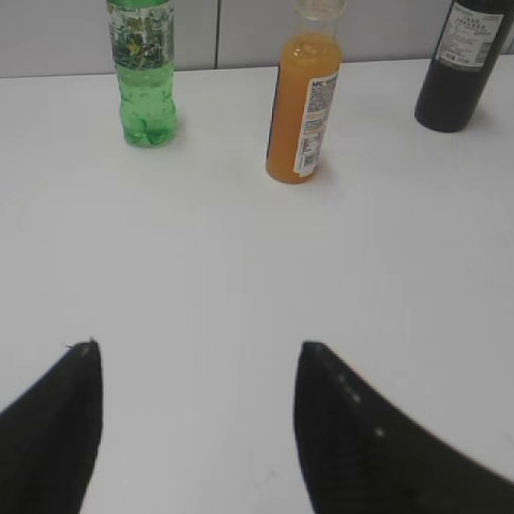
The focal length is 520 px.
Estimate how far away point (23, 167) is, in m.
0.524
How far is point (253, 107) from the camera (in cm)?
61.3
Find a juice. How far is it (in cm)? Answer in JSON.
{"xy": [144, 70], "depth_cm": 49.4}
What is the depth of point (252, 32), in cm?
64.3
